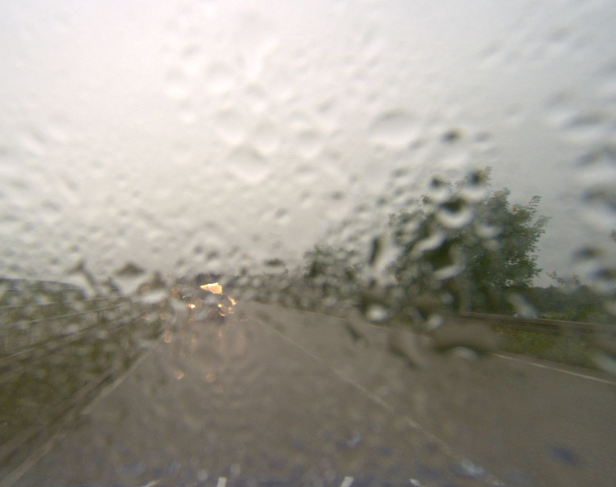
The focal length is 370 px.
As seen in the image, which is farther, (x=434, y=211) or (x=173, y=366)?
(x=434, y=211)

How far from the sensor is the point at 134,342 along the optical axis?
29.7ft

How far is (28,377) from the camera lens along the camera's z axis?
389 cm

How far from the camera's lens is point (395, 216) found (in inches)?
747

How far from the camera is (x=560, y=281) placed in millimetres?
15718

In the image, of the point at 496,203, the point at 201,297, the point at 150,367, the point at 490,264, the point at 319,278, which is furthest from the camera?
the point at 319,278

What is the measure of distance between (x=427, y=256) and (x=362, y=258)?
52.9 ft

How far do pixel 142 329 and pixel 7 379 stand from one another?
8708 mm

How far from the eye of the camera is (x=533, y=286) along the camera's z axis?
643 inches

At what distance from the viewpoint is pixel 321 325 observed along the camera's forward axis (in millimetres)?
15228

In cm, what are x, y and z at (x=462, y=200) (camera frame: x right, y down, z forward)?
(578, -155, 1688)

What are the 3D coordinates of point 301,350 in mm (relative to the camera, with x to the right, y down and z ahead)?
(-224, 2699, 9365)

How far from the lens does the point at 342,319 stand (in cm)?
1781

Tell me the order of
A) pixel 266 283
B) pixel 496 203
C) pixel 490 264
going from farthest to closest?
pixel 266 283
pixel 496 203
pixel 490 264

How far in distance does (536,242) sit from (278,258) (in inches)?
1290

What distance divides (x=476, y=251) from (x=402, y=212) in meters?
3.45

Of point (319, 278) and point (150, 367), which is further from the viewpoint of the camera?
point (319, 278)

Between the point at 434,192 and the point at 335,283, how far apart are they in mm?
16754

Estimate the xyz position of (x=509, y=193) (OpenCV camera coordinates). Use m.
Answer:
(7.77, -1.86, 17.76)

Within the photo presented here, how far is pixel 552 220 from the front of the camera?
54.5ft

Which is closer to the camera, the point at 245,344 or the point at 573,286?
the point at 245,344

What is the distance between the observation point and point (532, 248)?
1678 centimetres

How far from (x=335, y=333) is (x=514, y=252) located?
26.4ft
